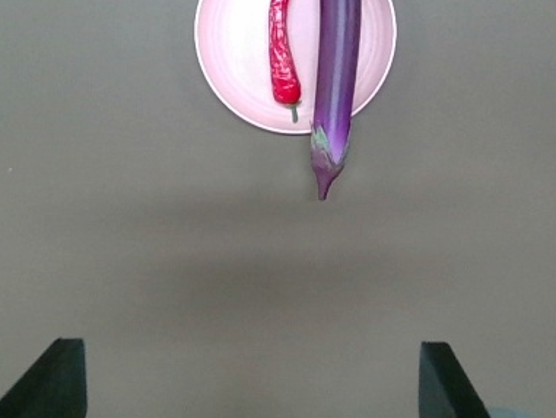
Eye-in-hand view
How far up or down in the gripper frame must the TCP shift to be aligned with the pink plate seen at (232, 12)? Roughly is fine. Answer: Approximately 6 in up.
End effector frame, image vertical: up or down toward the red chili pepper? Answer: Nudge it up.
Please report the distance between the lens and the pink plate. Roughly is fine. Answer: I'd estimate 22 in.
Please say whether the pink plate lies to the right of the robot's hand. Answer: no
